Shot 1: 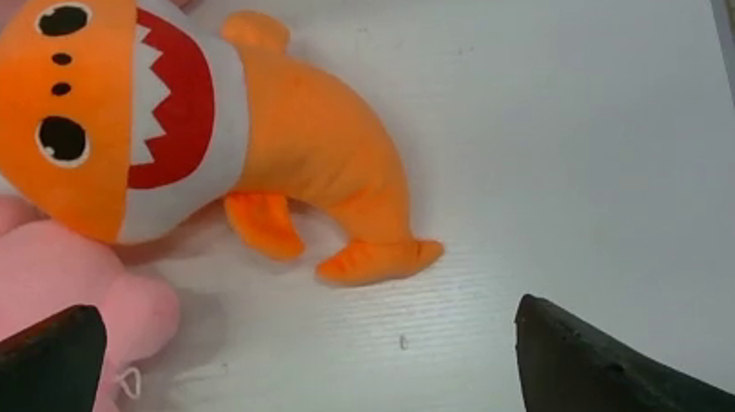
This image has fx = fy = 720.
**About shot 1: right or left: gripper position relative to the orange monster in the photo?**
Right

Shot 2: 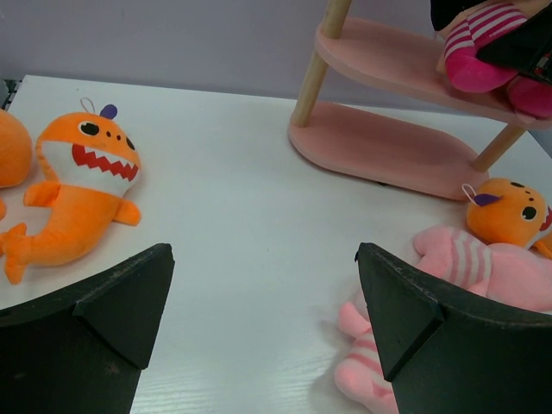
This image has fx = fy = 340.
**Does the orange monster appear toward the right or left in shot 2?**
Left

